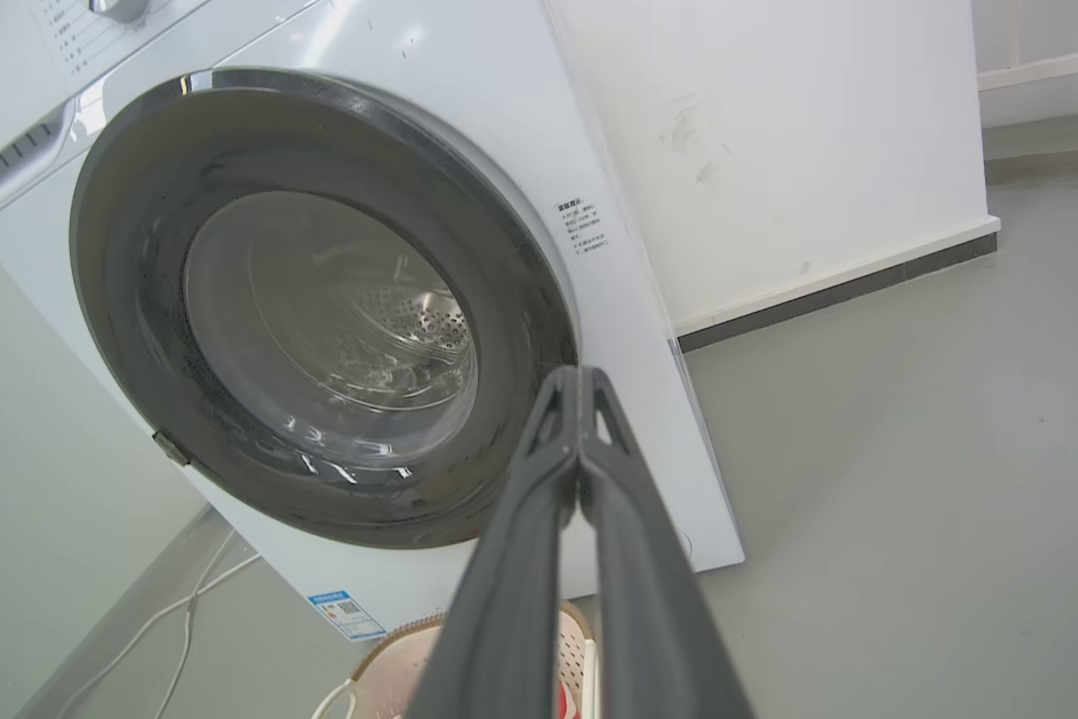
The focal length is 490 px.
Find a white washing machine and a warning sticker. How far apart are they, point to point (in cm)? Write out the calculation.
White washing machine: at (279, 186), depth: about 40.1 cm
Warning sticker: at (577, 211), depth: about 42.3 cm
Difference across the image: about 24.4 cm
Depth difference = 42.3 - 40.1 = 2.2 cm
Straight-line distance = sqrt(difference across the image^2 + depth difference^2) = sqrt(24.4^2 + 2.2^2) = 24.5 cm
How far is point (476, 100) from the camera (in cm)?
38.8
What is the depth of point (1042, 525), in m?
0.550
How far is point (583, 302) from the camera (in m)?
0.464
